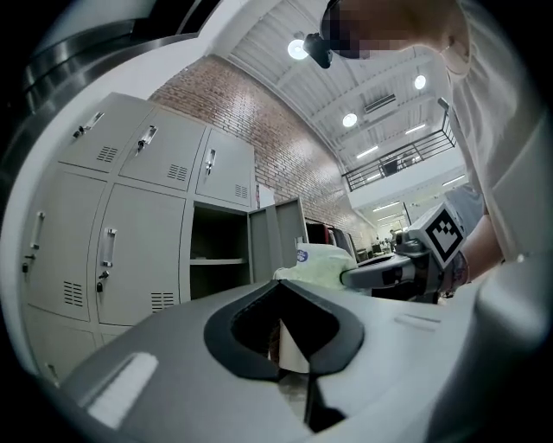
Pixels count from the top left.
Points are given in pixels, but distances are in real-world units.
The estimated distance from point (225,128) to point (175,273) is 1.48 metres.
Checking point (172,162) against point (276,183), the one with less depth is point (172,162).
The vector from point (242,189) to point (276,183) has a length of 0.99 metres.
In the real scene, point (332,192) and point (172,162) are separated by 3.31 metres, point to point.
